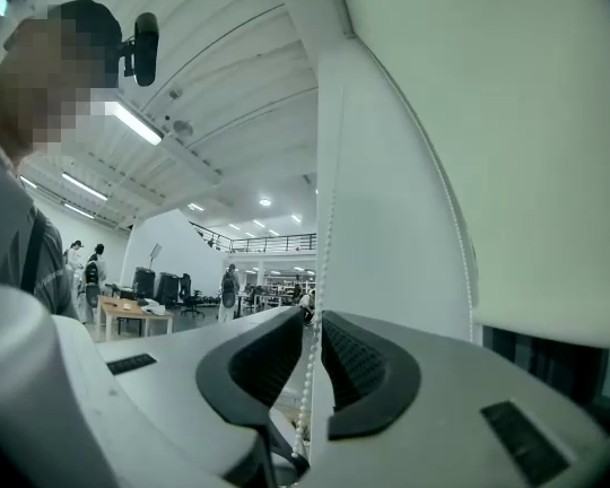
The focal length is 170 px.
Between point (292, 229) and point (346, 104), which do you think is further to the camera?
point (292, 229)

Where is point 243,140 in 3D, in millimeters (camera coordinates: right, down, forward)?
(-674, -1088, 1583)

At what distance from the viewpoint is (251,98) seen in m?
1.118

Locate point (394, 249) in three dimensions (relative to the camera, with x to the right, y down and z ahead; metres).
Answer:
(0.129, 0.009, 0.227)

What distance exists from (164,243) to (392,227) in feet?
16.417

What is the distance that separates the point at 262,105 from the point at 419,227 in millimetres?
1614

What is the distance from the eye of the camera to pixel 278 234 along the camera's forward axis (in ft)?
14.691

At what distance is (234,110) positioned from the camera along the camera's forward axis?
3.985ft

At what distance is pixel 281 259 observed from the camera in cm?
438.4

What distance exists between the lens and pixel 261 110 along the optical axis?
1.231 metres

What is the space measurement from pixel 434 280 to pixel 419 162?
19.6 centimetres

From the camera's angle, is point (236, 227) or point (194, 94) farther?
point (236, 227)

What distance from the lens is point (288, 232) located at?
4.332 m

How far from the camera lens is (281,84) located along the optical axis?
999mm

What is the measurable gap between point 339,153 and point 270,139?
63.52 inches

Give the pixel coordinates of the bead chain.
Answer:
(323, 277)

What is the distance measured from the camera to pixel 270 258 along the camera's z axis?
451.5 cm

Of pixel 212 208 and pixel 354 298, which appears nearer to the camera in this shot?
pixel 354 298
